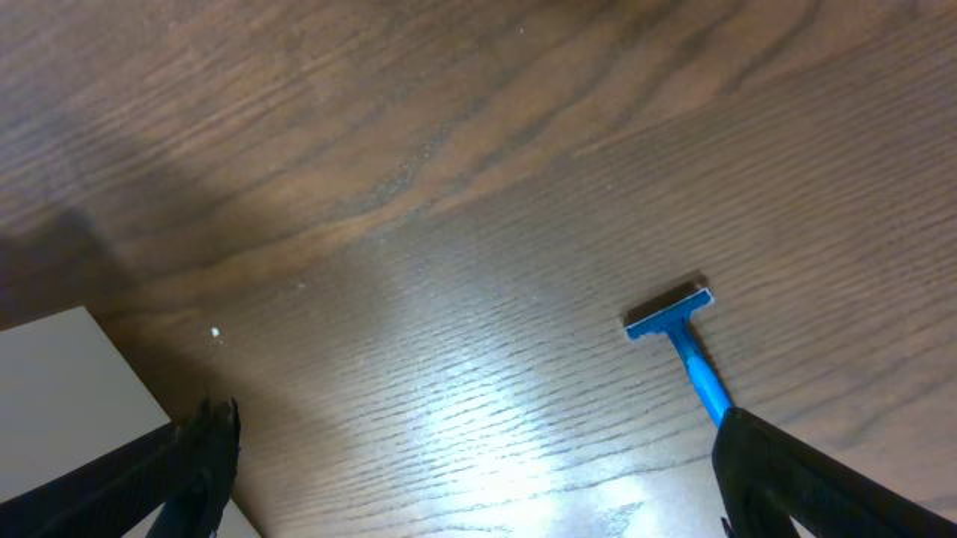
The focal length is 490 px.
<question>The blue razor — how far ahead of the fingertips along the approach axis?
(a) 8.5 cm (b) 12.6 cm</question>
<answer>b</answer>
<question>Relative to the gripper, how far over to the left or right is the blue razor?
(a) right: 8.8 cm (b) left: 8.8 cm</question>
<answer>a</answer>
